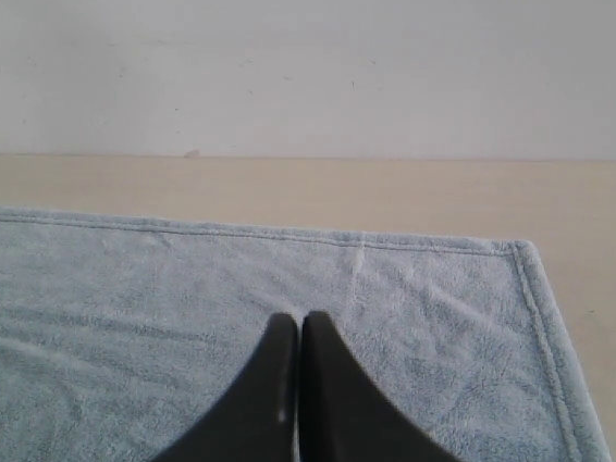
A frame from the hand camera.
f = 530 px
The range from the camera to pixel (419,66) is 61.6 centimeters.
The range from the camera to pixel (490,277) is 46.5 centimeters.
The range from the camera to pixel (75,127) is 69.9 centimeters.
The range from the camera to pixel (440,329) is 40.9 centimeters.
